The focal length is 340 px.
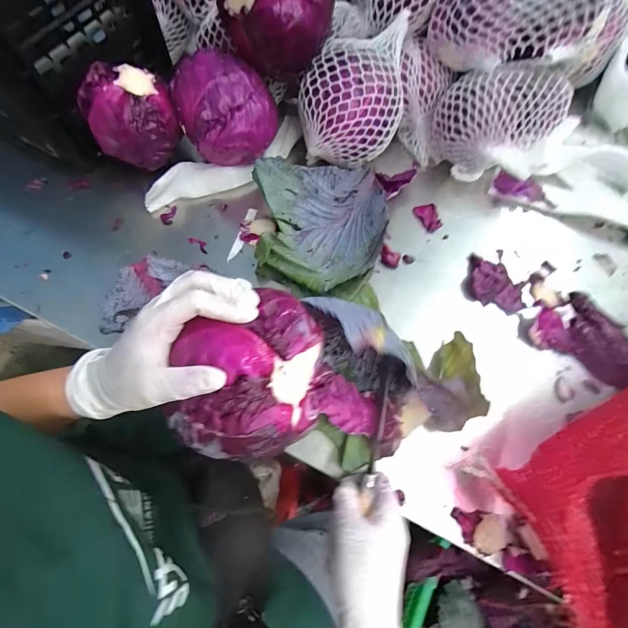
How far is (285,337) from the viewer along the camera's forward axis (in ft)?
0.824

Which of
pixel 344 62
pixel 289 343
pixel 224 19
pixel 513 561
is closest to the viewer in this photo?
pixel 289 343

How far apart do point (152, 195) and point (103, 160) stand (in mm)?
110

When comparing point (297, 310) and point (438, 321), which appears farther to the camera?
point (438, 321)

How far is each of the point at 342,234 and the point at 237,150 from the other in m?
0.173

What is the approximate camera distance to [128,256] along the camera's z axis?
0.433m

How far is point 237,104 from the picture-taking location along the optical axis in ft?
1.280

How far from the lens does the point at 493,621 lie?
0.830m

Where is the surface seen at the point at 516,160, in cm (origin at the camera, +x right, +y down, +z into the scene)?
(27.1, -20.6, 45.4)

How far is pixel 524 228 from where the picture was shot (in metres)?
0.471

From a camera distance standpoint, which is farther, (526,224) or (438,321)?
(526,224)

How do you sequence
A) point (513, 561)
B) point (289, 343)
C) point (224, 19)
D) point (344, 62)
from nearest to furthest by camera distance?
point (289, 343) → point (513, 561) → point (344, 62) → point (224, 19)

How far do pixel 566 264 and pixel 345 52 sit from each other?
15.15 inches

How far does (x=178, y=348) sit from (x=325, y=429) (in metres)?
0.177

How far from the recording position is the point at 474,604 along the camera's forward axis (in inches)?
31.22

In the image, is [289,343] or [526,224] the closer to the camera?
[289,343]

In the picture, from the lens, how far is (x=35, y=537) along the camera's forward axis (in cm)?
17.6

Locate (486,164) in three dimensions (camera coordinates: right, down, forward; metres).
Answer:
(0.235, -0.204, 0.461)

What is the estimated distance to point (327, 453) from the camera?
1.168ft

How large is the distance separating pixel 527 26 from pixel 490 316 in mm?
341

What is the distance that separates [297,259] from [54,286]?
302mm

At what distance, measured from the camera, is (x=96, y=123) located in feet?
1.352

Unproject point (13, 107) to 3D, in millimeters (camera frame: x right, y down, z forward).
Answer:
(-390, -268, 439)
